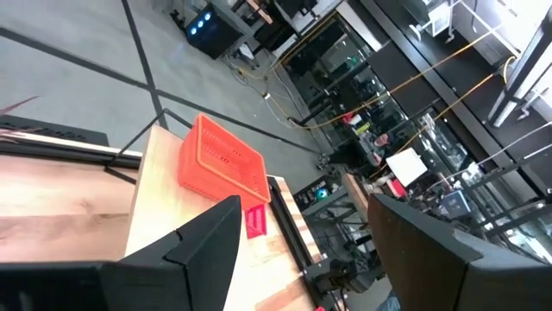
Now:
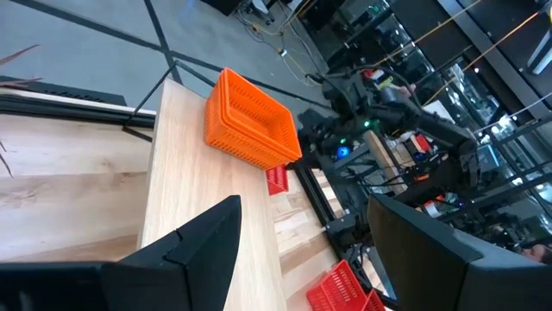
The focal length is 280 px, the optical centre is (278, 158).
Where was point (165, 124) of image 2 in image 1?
[150, 168]
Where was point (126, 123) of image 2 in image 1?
[108, 164]
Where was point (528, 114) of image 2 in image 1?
[492, 162]
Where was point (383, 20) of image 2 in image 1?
[360, 70]
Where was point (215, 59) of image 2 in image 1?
[200, 99]
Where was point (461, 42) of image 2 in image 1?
[431, 95]
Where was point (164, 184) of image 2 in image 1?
[144, 229]
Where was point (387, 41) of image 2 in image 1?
[364, 89]
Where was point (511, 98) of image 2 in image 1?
[476, 148]
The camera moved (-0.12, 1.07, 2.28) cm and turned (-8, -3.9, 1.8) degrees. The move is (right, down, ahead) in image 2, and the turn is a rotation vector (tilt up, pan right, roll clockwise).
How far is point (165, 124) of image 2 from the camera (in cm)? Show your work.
Same point in image 1: (150, 168)
Lens distortion: small
Corrected for the turn = (150, 168) rotated by (8, 3.9, -1.8) degrees = (172, 133)
Disparity in y = 133 - 124 = 9 px, too small to triangulate
Depth by eye: about 37.4 cm
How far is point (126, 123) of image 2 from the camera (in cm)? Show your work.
Same point in image 1: (108, 164)
Lens distortion: small
Corrected for the turn = (108, 164) rotated by (8, 3.9, -1.8) degrees = (132, 130)
Disparity in y = 130 - 123 = 7 px, too small to triangulate
Depth by eye: about 49.8 cm
